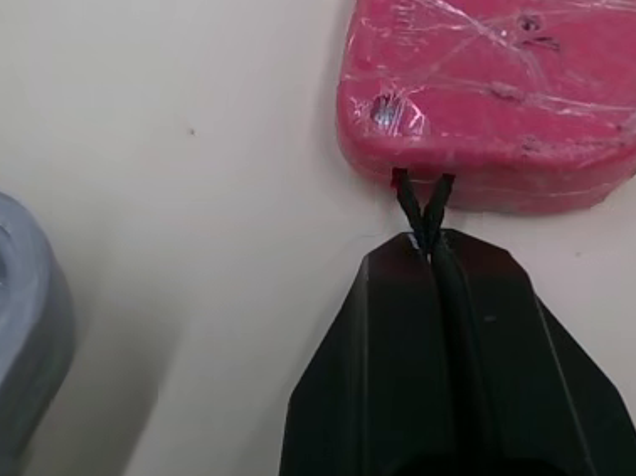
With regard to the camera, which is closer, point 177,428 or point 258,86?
point 177,428

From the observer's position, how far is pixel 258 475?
0.091 metres

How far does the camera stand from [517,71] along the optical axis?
0.099 m

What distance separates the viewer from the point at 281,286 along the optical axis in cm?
10.3

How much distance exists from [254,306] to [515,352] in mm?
46

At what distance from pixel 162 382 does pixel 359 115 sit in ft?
0.158

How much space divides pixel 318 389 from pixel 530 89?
57mm

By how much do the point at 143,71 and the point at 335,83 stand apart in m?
0.035

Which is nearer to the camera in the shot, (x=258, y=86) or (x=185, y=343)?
(x=185, y=343)

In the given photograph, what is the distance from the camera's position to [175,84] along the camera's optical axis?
0.397 ft

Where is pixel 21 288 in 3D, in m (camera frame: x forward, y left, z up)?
(0.080, 0.034, -0.006)

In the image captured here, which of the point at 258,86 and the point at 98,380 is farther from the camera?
the point at 258,86

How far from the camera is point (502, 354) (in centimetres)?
6.5

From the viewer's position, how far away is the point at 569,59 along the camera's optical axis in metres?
0.100

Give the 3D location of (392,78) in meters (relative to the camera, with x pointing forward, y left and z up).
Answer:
(0.100, -0.012, 0.025)

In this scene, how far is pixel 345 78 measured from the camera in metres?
0.101

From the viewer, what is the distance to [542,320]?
70 millimetres

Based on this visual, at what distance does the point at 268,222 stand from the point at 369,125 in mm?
23

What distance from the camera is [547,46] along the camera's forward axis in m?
0.101

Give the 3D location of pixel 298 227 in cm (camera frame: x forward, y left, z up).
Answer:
(10.7, 0.3, 0.2)
